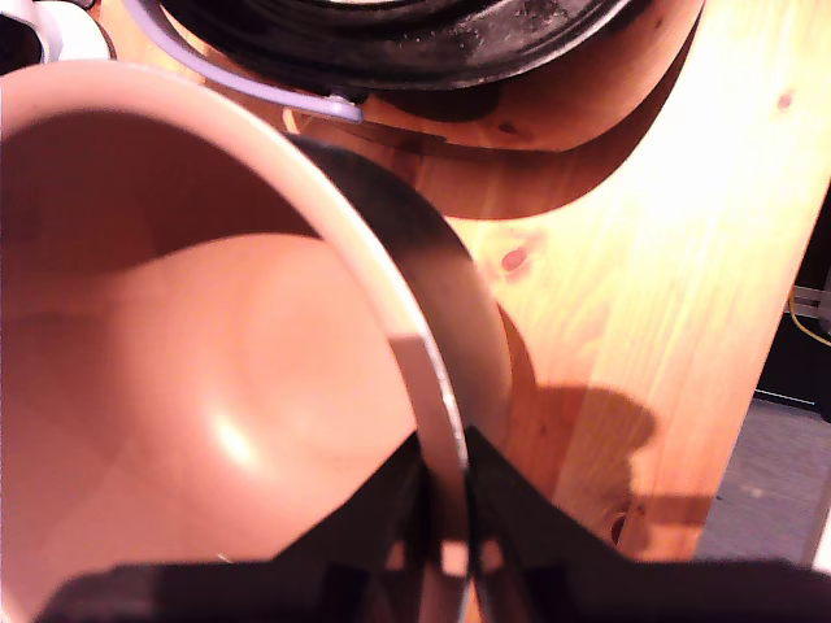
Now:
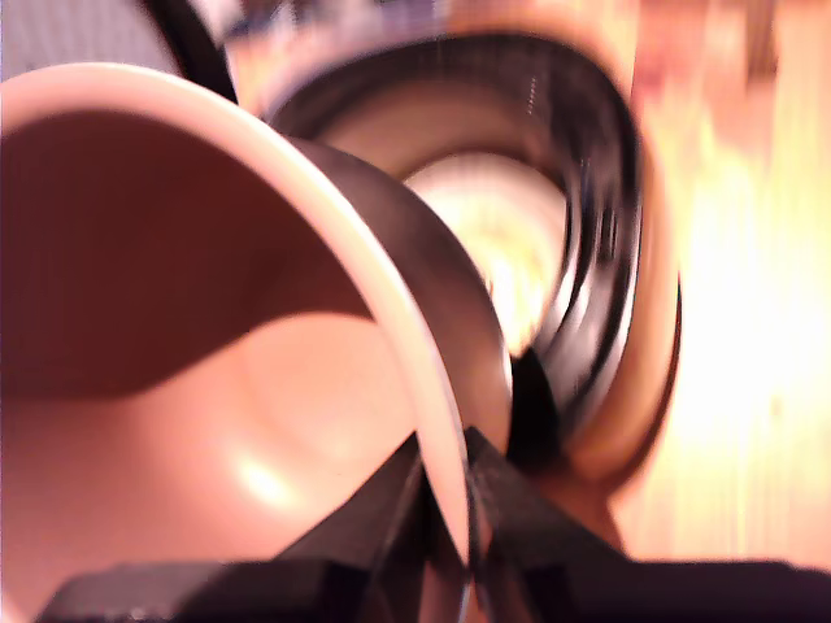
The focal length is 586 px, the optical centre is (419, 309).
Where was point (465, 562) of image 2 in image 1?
moved
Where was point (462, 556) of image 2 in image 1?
moved
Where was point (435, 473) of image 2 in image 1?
moved
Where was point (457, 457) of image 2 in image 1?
moved
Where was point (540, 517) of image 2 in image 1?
on the gripper
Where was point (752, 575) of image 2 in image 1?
on the gripper
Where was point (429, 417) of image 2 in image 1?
moved
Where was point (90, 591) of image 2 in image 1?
on the gripper
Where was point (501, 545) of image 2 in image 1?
on the gripper
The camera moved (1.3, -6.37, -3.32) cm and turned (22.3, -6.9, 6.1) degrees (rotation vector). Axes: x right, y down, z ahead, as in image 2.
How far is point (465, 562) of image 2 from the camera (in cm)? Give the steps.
Same point in image 1: it moved, so can't triangulate
Estimated depth ~ 10.7 cm
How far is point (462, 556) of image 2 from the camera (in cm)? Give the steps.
Same point in image 1: it moved, so can't triangulate
Estimated depth ~ 10.7 cm
